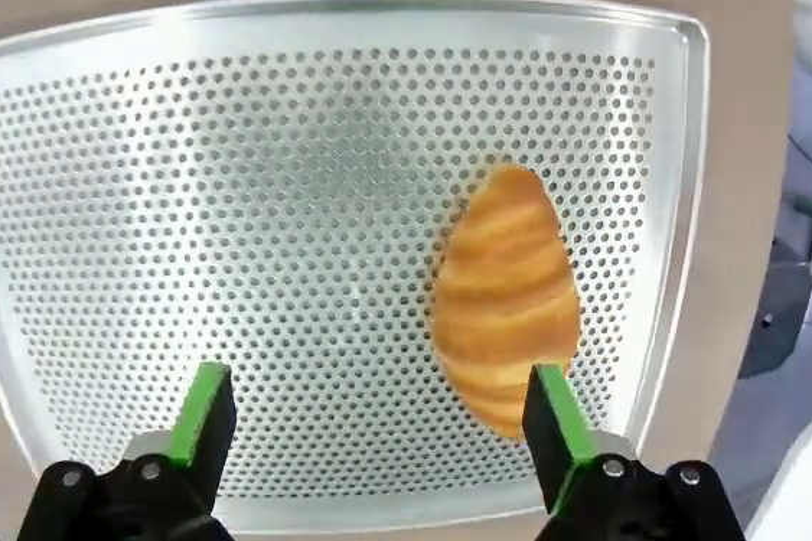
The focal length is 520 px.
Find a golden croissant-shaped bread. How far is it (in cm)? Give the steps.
Location: (508, 305)
Endpoints: (434, 302), (577, 302)
Span in pixels = 577 - 434 = 143 px
Actual span ~ 6.5 cm
Depth = focal length * actual span / span in pixels = 520 * 6.5 / 143 = 23.6 cm
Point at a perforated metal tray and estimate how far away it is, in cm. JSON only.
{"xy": [235, 181], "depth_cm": 23.7}
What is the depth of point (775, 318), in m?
0.854
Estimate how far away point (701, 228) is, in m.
0.261
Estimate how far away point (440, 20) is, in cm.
21.9
